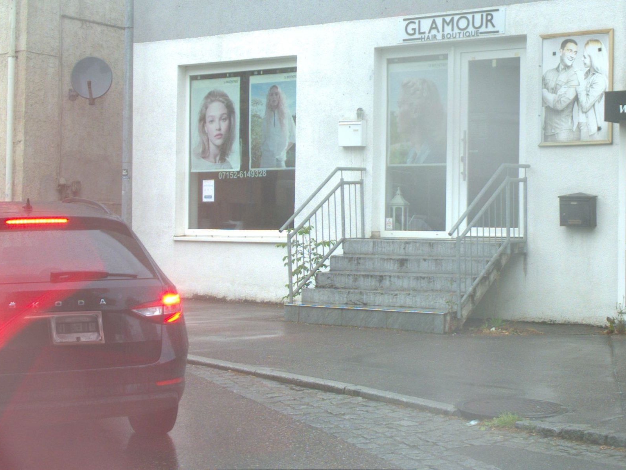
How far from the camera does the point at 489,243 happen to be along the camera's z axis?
50.2 feet

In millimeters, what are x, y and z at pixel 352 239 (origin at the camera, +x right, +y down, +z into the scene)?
(497, 50, 16804)

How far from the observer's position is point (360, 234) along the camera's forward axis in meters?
16.8

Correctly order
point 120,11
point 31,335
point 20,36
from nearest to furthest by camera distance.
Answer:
point 31,335, point 20,36, point 120,11

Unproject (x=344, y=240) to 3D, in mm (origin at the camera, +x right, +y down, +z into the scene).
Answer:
(394, 68, 16984)

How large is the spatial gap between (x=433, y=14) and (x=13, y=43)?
8048 mm

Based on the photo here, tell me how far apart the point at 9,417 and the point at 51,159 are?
14.5 m

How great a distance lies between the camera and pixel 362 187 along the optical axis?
55.3 feet

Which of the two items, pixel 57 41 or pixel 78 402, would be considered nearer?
pixel 78 402

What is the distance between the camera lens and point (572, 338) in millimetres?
14199

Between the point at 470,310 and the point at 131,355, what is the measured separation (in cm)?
729

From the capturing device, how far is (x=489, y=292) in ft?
47.7

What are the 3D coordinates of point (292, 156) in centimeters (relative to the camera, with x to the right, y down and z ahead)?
(-27, -105, 1792)

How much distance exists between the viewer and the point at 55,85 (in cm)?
2127

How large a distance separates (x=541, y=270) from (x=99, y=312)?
887cm

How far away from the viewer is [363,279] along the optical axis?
607 inches

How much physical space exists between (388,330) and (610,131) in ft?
10.7

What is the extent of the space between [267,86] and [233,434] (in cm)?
1027

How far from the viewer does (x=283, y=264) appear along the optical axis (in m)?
17.6

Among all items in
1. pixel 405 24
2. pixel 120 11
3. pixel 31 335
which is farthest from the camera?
pixel 120 11

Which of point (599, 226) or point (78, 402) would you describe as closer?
point (78, 402)

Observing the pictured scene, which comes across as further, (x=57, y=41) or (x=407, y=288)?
(x=57, y=41)

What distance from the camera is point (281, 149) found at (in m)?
17.9
